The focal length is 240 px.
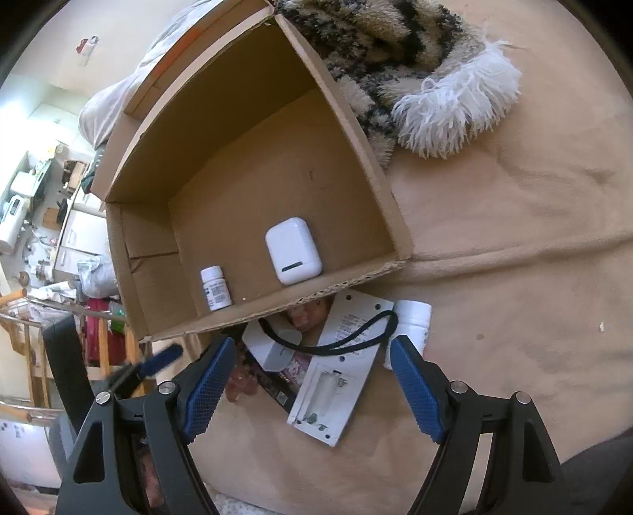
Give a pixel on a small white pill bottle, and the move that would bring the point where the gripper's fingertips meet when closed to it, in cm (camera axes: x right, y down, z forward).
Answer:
[215, 288], offset (-10.8, -2.2, 11.8)

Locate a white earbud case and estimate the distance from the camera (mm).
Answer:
(292,250), 201 mm

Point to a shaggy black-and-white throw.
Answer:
[415, 59]

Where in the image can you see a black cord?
(356, 336)

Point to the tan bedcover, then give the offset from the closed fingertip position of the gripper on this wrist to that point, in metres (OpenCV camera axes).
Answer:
(514, 237), offset (0.142, -0.063, 0.000)

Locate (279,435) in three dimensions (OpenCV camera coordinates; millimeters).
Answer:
(-35, 156, 198)

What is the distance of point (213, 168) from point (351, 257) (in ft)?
0.639

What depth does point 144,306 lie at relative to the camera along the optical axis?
23.3 centimetres

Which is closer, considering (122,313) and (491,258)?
(491,258)

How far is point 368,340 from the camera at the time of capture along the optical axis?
16.2 cm

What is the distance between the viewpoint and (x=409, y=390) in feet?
0.279

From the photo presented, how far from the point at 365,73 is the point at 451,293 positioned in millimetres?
225

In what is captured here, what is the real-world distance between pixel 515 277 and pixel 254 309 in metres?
0.181

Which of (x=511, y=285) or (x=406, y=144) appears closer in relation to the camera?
(x=511, y=285)

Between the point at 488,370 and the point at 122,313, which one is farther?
the point at 122,313

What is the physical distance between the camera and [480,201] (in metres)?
0.147

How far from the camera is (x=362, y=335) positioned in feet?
0.540

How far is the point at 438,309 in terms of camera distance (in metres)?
0.153

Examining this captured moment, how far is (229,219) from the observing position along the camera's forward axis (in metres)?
0.252

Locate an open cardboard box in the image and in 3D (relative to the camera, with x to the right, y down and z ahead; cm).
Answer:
[340, 120], at (1.1, -6.8, 9.2)

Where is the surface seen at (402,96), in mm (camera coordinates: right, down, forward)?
(70, -141, 147)

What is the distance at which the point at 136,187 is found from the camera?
220 mm

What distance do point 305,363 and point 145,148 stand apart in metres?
0.253
